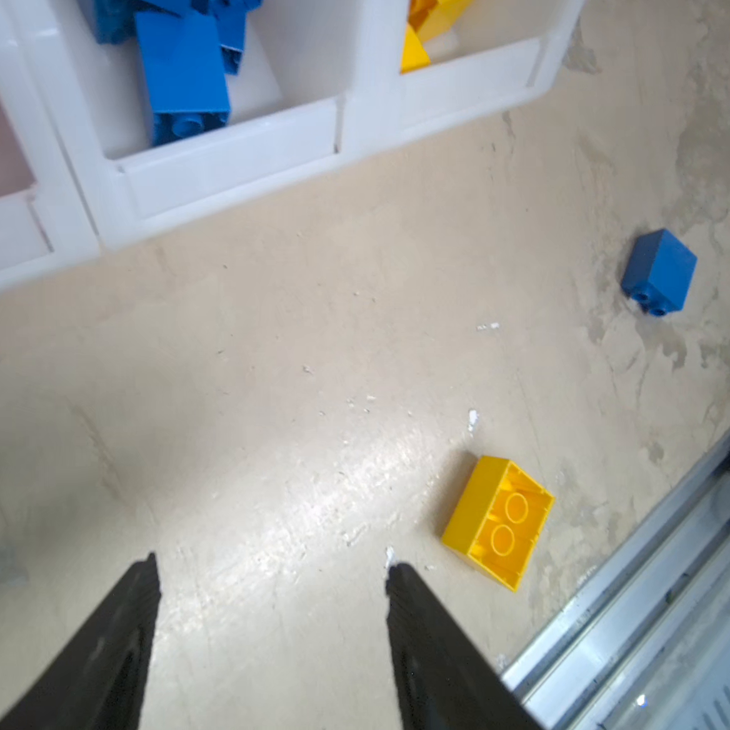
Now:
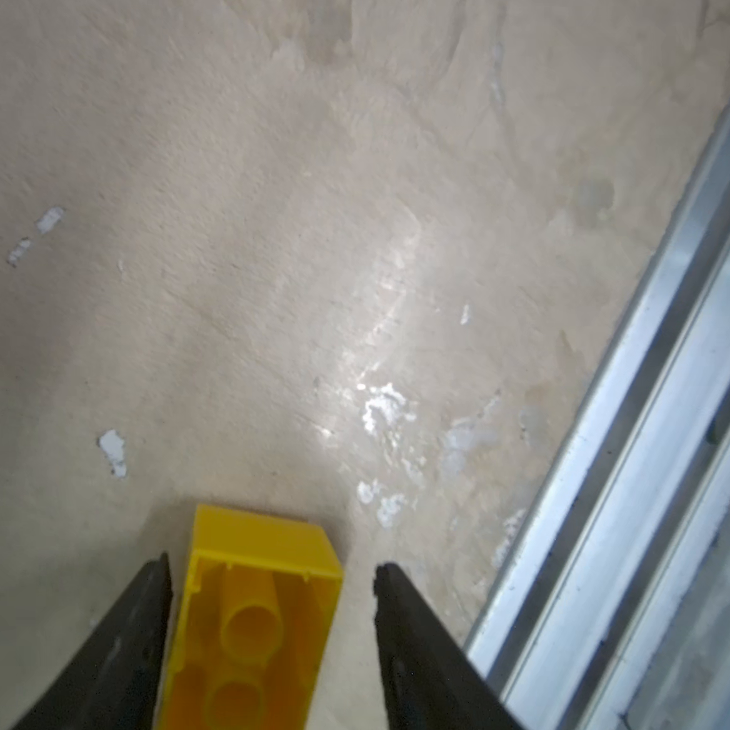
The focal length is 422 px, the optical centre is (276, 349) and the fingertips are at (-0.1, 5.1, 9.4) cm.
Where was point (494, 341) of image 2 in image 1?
[609, 482]
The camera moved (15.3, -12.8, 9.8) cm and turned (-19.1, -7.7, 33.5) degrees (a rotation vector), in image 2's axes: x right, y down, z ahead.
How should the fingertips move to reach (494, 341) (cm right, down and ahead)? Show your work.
In image 1: (609, 482)
Lens distortion: small
Without the rotation = (609, 482) rotated by (19.1, 7.7, -33.5) degrees = (702, 97)
Shift in y = 97 - 341 = -244 px
Pixels from centre = 97 - 349 = -252 px
Depth = (focal length * move down - pixels from centre * move ahead) / shift = (422 * (-12.8) - (-252) * 9.8) / (-244) = (-5401.6 - (-2469.6)) / (-244) = -2932 / (-244) = 12.0 cm
Right of the camera = (x - centre x) * depth / focal length = (494 - 276) * 12.0 / 422 = 6.2 cm
Down from the camera = (y - centre y) * depth / focal length = (341 - 349) * 12.0 / 422 = -0.2 cm
Offset = (right, down, depth) - fingertips = (6.2, -0.2, 12.0) - (-0.1, 5.1, 9.4) = (6.3, -5.3, 2.6) cm
If I closed now, would that point be between the fingertips? no
